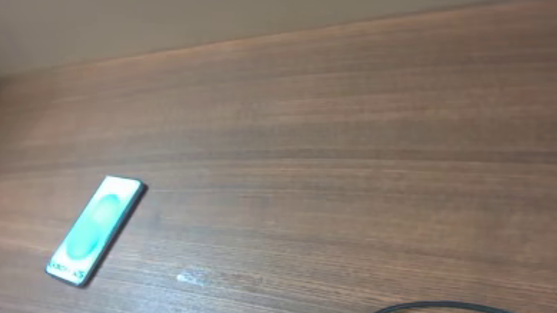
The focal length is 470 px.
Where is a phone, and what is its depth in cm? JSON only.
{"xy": [80, 253], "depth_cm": 54.1}
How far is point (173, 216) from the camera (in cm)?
52.4
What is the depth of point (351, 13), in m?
0.597
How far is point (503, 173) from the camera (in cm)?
39.9
